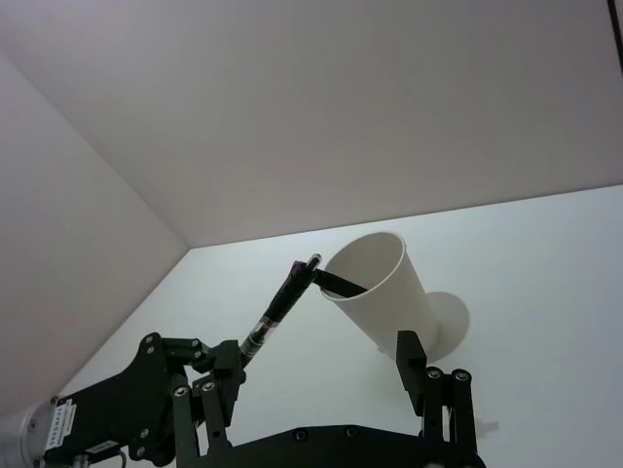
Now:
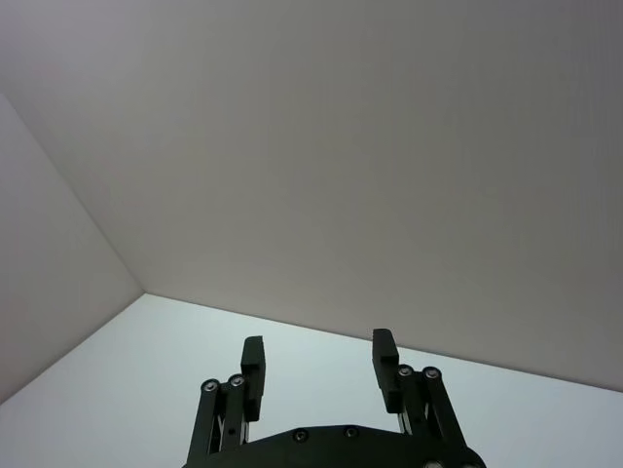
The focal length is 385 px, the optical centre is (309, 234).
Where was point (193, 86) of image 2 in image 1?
[200, 48]
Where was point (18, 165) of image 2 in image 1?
[64, 149]
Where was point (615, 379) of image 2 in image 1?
[532, 196]
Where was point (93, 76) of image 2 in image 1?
[118, 59]
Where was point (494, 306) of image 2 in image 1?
[444, 165]
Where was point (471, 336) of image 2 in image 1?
[436, 196]
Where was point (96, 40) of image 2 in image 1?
[118, 27]
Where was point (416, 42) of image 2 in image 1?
out of view
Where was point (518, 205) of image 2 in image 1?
[440, 79]
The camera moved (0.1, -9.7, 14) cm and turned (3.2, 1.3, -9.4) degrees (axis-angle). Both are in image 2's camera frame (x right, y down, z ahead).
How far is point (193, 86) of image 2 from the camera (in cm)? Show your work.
Same point in image 1: (200, 48)
Lens distortion: small
With the camera's turn undone = (200, 48) rotated by (-3.2, -1.3, 9.4) degrees = (223, 57)
Shift in x = 223 − 193 = 30 px
Pixels from centre = 223 − 309 = -86 px
Depth = (focal length × move right − pixels from centre × move ahead) ÷ shift = (385 × 0.1 − (-86) × 14) ÷ 30 = (38.5 − (-1204)) ÷ 30 = 1242.5 ÷ 30 = 41.4 cm
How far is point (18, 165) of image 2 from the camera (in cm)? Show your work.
Same point in image 1: (64, 149)
Lens distortion: small
With the camera's turn undone = (64, 149) rotated by (-3.2, -1.3, 9.4) degrees = (71, 131)
Shift in x = 71 − 18 = 53 px
Pixels from centre = 71 − 309 = -238 px
Depth = (focal length × move right − pixels from centre × move ahead) ÷ shift = (385 × 0.1 − (-238) × 14) ÷ 53 = (38.5 − (-3332)) ÷ 53 = 3370.5 ÷ 53 = 63.6 cm
